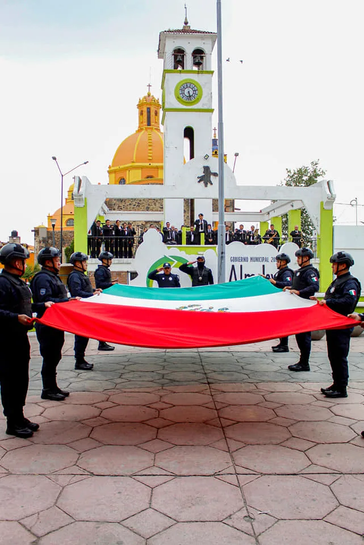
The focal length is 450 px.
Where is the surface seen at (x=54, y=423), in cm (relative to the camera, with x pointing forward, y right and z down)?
(464, -130, 154)

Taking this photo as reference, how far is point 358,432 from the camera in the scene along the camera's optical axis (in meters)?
4.34

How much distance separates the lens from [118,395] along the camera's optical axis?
5645 mm

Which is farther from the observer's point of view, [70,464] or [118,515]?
[70,464]

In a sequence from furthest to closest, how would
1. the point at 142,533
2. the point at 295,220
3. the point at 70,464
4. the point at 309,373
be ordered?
the point at 295,220 → the point at 309,373 → the point at 70,464 → the point at 142,533

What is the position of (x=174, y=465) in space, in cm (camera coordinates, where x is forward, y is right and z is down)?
(366, -6, 156)

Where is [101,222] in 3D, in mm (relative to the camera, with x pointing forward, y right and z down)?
(19062, -3379, -2106)

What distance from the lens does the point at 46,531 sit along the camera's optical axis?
272 centimetres

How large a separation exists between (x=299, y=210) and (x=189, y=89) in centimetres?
907

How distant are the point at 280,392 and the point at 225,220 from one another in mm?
16969

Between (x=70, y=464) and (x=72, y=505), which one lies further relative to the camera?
(x=70, y=464)

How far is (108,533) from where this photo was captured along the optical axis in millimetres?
2695

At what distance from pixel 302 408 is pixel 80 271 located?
12.9ft

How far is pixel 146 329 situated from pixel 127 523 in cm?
177

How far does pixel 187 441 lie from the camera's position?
13.8ft

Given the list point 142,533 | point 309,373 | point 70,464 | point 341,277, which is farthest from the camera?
point 309,373

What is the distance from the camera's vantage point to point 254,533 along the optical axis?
2.69 m

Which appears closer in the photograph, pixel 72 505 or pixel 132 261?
pixel 72 505

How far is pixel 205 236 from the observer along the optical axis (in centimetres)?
1572

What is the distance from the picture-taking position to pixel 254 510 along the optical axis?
117 inches

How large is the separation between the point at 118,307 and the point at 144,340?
0.73m

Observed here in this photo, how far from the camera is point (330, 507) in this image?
2982 mm

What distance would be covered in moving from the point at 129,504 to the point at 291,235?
1457 cm
